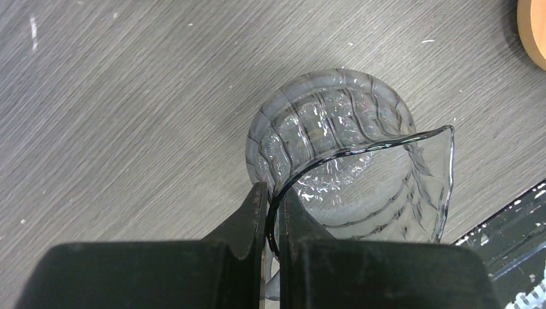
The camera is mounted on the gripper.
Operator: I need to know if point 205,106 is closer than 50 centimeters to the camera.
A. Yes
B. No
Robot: A.
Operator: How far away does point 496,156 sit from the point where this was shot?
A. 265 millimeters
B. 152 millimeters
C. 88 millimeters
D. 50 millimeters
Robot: A.
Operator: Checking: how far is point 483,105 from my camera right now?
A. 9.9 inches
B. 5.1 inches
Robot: A.
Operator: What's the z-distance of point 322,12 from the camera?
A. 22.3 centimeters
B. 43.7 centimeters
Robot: A.
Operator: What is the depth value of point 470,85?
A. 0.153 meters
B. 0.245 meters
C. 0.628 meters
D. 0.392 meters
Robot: B.
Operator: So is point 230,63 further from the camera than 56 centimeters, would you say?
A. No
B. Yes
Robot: A.
